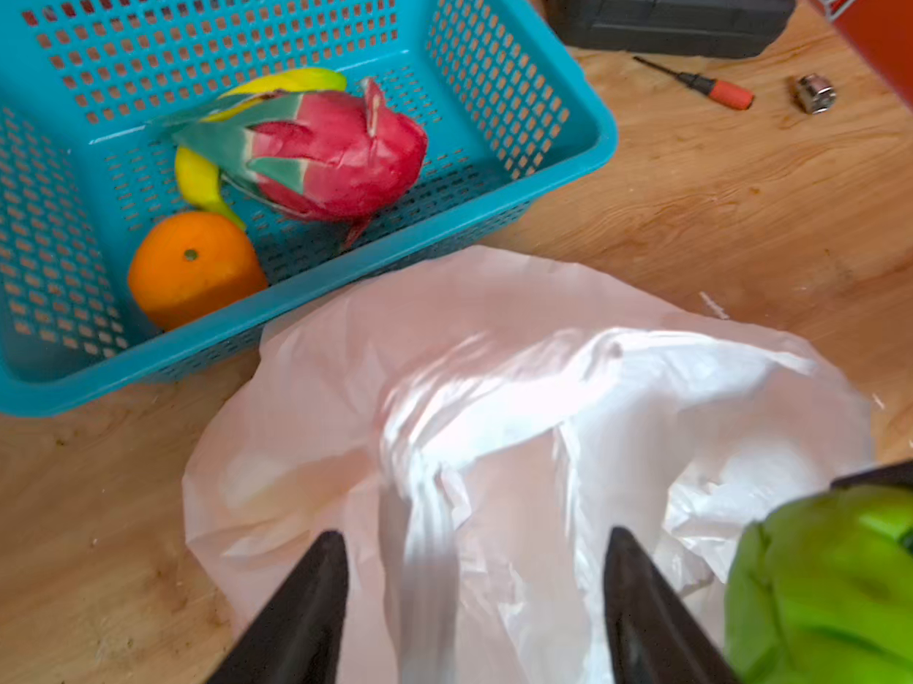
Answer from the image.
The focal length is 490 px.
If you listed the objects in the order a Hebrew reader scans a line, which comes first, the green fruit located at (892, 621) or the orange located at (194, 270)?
The green fruit
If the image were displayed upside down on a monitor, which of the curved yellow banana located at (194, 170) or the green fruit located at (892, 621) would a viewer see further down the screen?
The curved yellow banana
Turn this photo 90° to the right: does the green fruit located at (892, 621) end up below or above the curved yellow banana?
Below
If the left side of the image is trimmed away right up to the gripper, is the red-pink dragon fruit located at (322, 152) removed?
Yes
